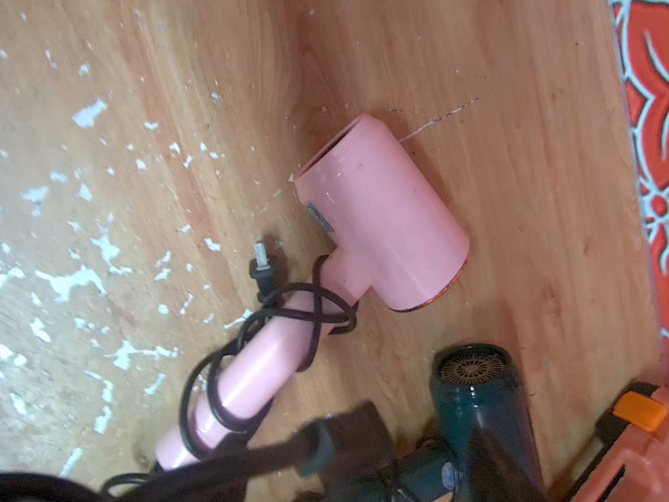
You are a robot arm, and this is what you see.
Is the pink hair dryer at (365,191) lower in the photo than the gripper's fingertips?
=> No
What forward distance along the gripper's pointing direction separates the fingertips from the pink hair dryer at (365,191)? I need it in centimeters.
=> Approx. 14.9 centimeters
